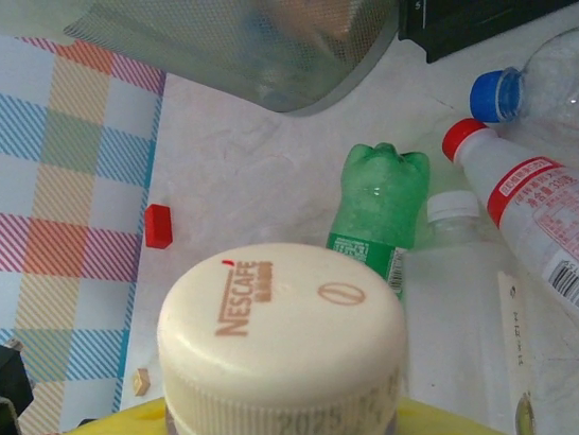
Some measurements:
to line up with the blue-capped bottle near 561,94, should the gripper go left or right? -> right
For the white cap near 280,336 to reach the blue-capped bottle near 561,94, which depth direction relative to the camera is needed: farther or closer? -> farther
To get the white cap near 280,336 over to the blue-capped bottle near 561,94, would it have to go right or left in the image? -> right
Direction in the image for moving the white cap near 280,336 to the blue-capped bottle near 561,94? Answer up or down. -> up
